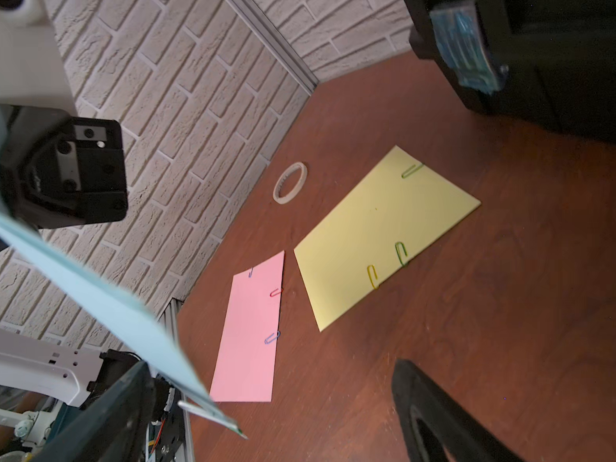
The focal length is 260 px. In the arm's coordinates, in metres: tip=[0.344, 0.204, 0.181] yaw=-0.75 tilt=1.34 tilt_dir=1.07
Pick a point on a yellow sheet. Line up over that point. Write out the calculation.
Yellow sheet: pixel (379, 232)
Where the gripper would land: (459, 438)
Offset right in the picture ~ -0.005 m
Offset up in the picture ~ 0.185 m
Picture right, in the arm's axes = (cos(yaw), sin(yaw)) = (cos(-0.75), sin(-0.75)) = (0.732, -0.682)
Picture up, in the arm's axes = (-sin(yaw), cos(yaw)) = (0.682, 0.732)
Move = offset right * picture right + offset up * picture up = -0.005 * (0.732, -0.682) + 0.185 * (0.682, 0.732) = (0.123, 0.139) m
Target = tip + move = (0.344, 0.204) + (0.123, 0.139) = (0.467, 0.343) m
Length of the move = sqrt(0.123**2 + 0.139**2) = 0.186 m
Lined up already (within 0.02 m)? 0.186 >= 0.02, so no
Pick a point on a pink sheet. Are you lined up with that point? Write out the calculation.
Pink sheet: pixel (252, 341)
Where the gripper would land: (459, 438)
Offset right in the picture ~ -0.242 m
Offset up in the picture ~ 0.133 m
Picture right, in the arm's axes = (cos(yaw), sin(yaw)) = (cos(-0.75), sin(-0.75)) = (0.732, -0.682)
Picture up, in the arm's axes = (-sin(yaw), cos(yaw)) = (0.682, 0.732)
Move = offset right * picture right + offset up * picture up = -0.242 * (0.732, -0.682) + 0.133 * (0.682, 0.732) = (-0.086, 0.262) m
Target = tip + move = (0.344, 0.204) + (-0.086, 0.262) = (0.258, 0.466) m
Length of the move = sqrt((-0.086)**2 + 0.262**2) = 0.276 m
Lined up (within 0.02 m)? 0.276 >= 0.02, so no
